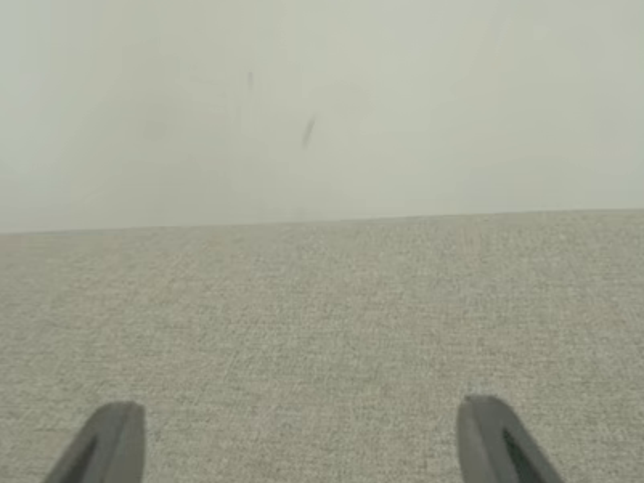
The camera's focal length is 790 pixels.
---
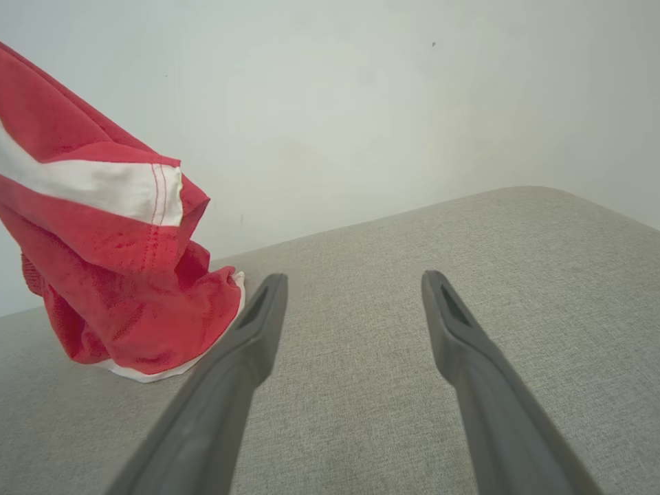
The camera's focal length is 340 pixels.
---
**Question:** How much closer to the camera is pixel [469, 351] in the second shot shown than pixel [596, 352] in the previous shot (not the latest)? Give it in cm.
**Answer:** 15.5 centimetres

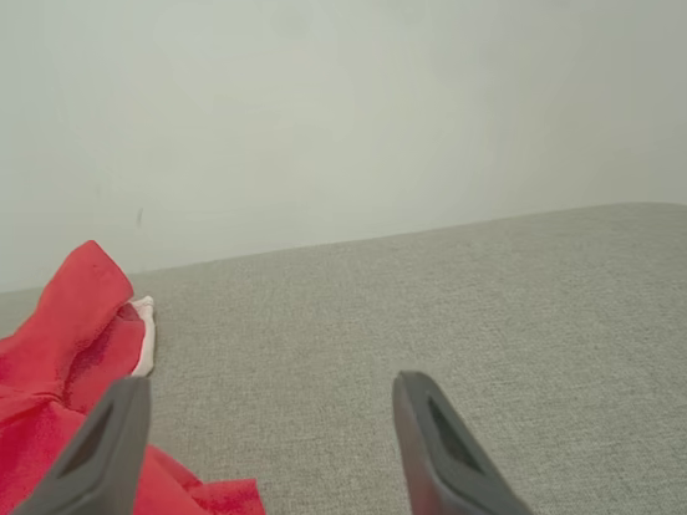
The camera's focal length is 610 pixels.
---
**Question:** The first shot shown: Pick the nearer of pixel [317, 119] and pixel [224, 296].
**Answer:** pixel [224, 296]

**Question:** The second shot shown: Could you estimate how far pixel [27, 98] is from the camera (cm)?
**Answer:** approximately 21.8 centimetres

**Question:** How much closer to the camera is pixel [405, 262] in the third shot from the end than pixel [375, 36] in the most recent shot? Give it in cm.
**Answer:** 30.2 centimetres

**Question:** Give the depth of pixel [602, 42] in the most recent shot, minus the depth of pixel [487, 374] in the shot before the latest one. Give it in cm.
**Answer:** 57.3 centimetres

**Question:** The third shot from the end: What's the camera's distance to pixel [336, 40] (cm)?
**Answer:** approximately 51.5 centimetres

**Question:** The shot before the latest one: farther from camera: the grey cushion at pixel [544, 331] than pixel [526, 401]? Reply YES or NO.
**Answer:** YES

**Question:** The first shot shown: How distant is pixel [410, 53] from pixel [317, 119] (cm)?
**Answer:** approximately 7.1 centimetres

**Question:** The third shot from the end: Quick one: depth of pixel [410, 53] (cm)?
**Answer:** approximately 51.1 centimetres

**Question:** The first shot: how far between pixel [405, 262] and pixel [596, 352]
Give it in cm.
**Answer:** approximately 10.0 centimetres

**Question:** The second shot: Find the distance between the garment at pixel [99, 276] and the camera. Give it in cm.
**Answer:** approximately 24.4 centimetres

